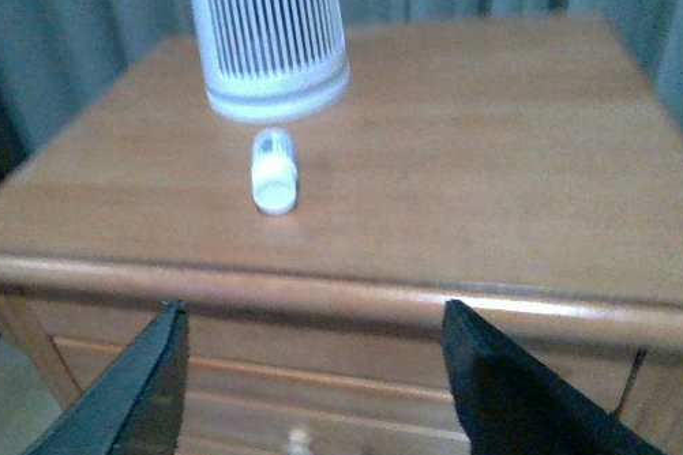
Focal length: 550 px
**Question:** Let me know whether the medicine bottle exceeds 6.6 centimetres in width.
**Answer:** no

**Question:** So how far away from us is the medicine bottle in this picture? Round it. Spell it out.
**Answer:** thirty-two centimetres

